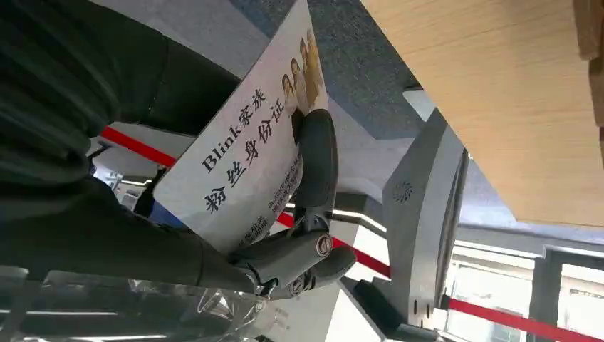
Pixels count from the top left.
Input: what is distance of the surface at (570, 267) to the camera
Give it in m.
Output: about 2.73 m
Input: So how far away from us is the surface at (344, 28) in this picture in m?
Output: about 1.25 m
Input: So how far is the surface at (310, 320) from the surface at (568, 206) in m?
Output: about 3.06 m
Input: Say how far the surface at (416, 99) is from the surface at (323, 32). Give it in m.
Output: about 0.54 m
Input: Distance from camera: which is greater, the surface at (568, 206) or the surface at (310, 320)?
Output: the surface at (310, 320)
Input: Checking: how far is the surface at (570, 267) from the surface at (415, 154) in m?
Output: about 2.57 m
